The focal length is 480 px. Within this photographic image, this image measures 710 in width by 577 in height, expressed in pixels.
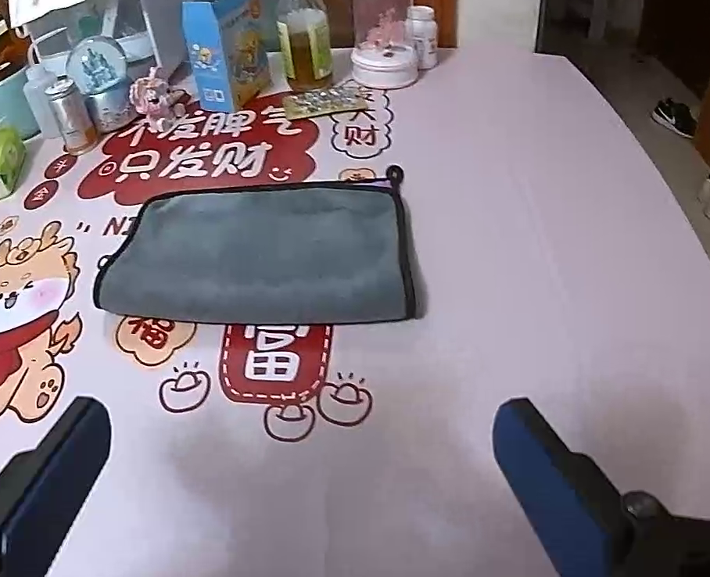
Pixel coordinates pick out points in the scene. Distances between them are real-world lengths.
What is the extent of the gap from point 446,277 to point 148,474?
1.021 ft

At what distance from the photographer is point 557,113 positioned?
0.64m

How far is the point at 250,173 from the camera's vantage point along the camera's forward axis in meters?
0.56

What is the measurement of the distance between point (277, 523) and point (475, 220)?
35.0cm

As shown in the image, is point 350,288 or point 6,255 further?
point 6,255

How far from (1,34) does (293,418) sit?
205.4 centimetres

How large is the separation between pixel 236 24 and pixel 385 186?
335 mm

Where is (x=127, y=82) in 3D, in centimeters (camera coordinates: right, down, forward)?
(-34.4, -31.6, 62.4)

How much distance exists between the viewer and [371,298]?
402mm

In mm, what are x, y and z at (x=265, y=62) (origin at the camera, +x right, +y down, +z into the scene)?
(-137, -361, 695)

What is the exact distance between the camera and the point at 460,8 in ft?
2.44

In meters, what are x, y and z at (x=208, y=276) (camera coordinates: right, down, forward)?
(-0.136, -0.011, 0.430)

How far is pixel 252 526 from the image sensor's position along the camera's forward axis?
303mm

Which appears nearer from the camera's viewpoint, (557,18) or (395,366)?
(395,366)

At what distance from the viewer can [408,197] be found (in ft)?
1.70

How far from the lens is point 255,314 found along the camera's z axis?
40.6 centimetres

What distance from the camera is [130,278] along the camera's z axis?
41.4 cm

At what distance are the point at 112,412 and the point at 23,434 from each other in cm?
9.6

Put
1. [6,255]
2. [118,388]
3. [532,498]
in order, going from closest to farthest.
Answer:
[532,498]
[118,388]
[6,255]

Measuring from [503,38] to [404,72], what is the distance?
0.27m

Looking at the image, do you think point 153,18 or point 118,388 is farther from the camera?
point 153,18

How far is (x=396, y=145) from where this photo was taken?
1.920ft

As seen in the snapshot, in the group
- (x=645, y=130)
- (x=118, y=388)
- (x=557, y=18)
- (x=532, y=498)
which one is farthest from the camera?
(x=557, y=18)
